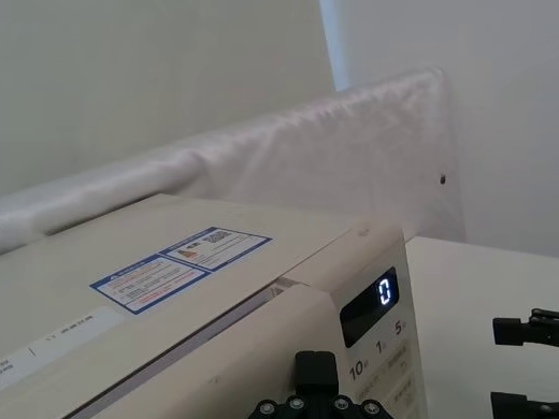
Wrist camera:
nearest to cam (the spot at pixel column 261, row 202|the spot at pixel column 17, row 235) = spot at pixel column 17, row 235
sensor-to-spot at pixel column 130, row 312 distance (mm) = 206
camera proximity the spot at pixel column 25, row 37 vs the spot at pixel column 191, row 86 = spot at pixel column 25, row 37
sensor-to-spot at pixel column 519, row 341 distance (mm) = 284
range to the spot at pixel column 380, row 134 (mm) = 701
